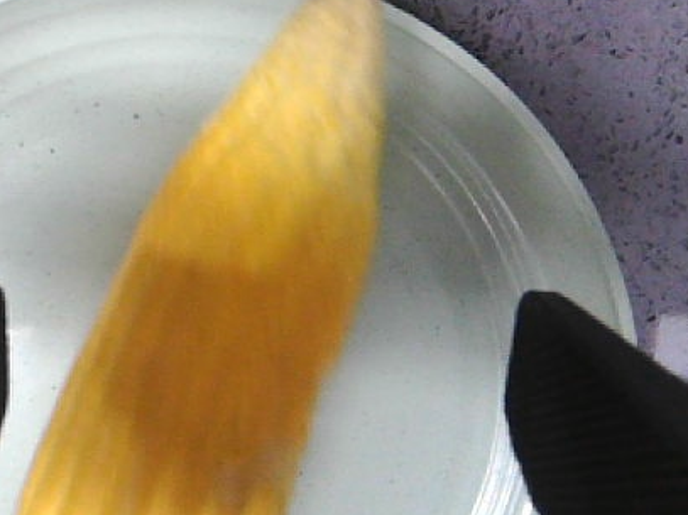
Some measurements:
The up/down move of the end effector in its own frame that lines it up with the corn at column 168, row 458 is 28 mm down.
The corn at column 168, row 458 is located 35 mm from the end effector's fingertips.
